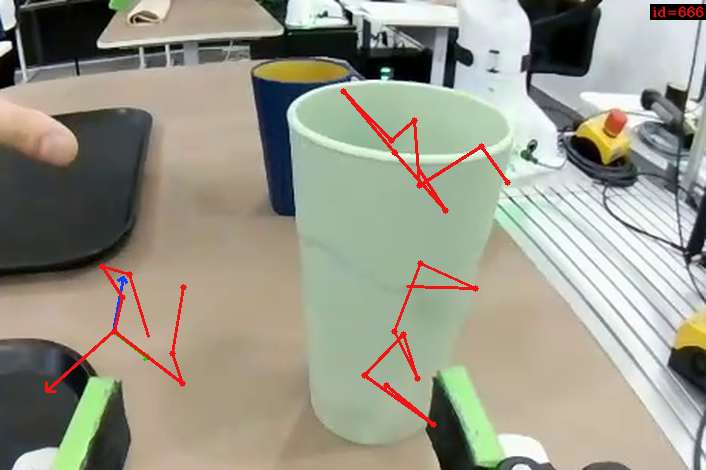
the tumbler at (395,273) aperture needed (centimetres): 7
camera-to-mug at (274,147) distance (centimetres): 43
